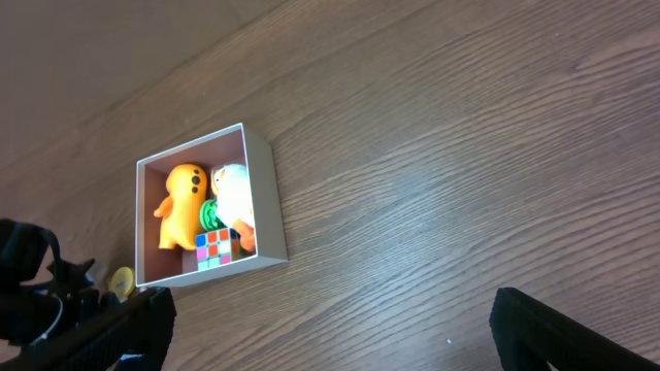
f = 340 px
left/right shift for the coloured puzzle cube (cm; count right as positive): -15.4
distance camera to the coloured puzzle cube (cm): 47.0
